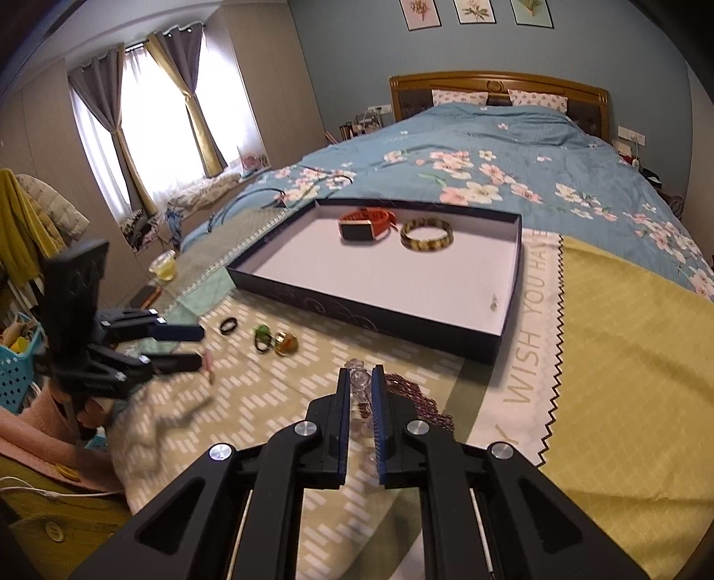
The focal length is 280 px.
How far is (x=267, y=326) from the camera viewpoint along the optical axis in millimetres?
242

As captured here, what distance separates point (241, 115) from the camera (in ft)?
6.351

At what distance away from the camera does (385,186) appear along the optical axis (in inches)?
23.11

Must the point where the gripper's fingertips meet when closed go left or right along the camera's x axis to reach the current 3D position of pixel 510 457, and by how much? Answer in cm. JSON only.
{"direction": "right", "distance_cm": 4.2}

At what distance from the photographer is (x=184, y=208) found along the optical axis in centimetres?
179.4

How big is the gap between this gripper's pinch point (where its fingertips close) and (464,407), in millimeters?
79

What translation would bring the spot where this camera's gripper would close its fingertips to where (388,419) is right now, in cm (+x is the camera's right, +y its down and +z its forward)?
(0.8, -0.1, -4.6)

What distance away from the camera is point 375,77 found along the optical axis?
6.059 ft

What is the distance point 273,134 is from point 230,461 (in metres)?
2.791

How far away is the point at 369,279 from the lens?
0.273 metres

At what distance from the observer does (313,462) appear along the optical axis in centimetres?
6.7

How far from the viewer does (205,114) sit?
177.7cm

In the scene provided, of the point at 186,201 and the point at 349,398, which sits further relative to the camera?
the point at 186,201

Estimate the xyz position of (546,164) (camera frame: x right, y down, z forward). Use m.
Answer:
(0.677, -0.519, 0.712)

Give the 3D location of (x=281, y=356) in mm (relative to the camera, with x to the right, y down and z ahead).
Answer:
(-66, 40, 226)

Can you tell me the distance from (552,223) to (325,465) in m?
0.553

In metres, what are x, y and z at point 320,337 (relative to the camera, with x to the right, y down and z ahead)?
(-0.033, 0.025, 0.233)

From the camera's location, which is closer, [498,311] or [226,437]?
[226,437]

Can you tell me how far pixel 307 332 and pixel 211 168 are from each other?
2.636 m

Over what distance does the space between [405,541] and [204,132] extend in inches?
112.58

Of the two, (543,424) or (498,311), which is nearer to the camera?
(543,424)

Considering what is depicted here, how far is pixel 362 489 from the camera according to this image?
0.136 meters

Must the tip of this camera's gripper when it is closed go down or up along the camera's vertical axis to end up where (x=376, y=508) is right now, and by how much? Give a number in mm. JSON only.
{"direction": "down", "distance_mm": 77}

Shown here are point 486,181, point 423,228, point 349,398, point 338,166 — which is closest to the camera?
point 349,398

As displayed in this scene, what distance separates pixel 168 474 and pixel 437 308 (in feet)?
0.882

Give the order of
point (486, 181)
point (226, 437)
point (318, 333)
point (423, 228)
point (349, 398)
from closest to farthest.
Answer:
point (349, 398) → point (226, 437) → point (318, 333) → point (423, 228) → point (486, 181)

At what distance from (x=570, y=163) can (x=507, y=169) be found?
0.400m
